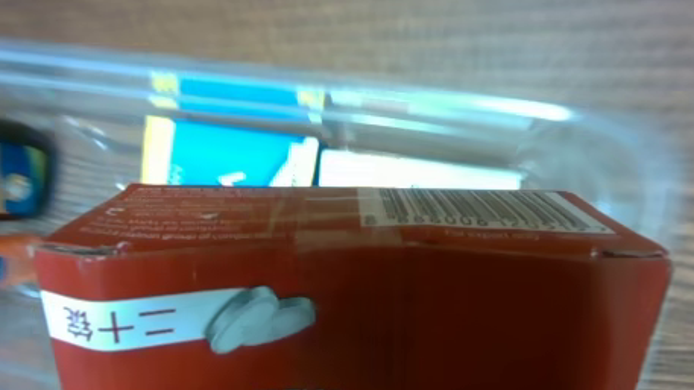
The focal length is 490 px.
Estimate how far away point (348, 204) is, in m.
0.070
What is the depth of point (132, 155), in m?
0.264
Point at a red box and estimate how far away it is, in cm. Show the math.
Pixel: (351, 355)
Opposite edges: (56, 361), (643, 361)
Apparent size = 643 - 56 = 587 px
Real size ≈ 6.6 cm
Depth = focal length * real size / apparent size = 490 * 6.6 / 587 = 5.5 cm
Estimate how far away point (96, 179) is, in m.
0.270
